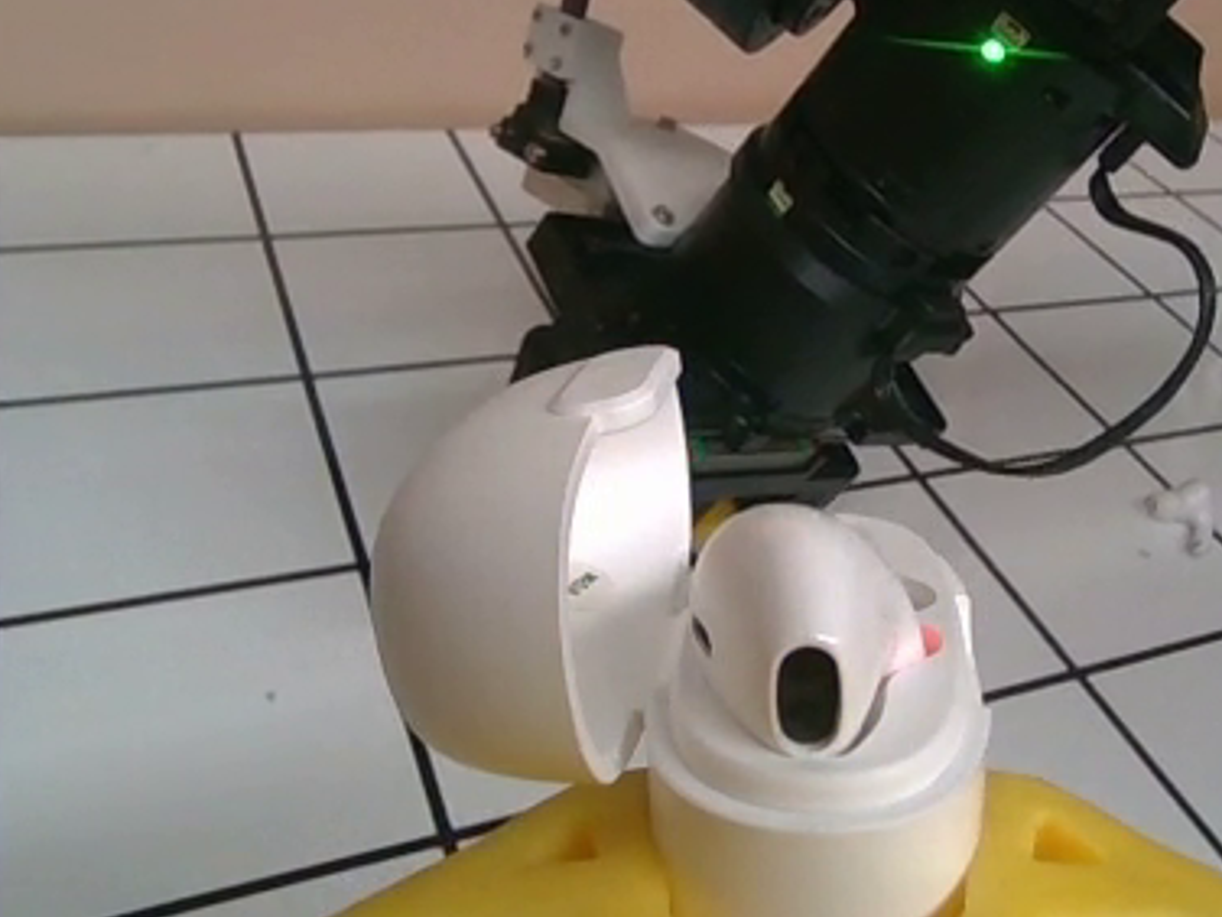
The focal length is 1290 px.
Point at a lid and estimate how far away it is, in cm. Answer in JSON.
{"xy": [534, 538], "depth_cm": 7.0}
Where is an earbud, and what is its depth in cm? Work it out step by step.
Pixel: (801, 619)
Endpoints: (712, 540), (873, 701)
Size in pixels = √((873 − 712)² + (701 − 540)²) = 228 px
Actual size ≈ 1.3 cm
Depth = focal length × actual size / size in pixels = 1290 × 1.3 / 228 = 7.4 cm
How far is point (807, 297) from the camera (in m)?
0.272
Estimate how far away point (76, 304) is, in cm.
46.4
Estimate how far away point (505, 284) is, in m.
0.532
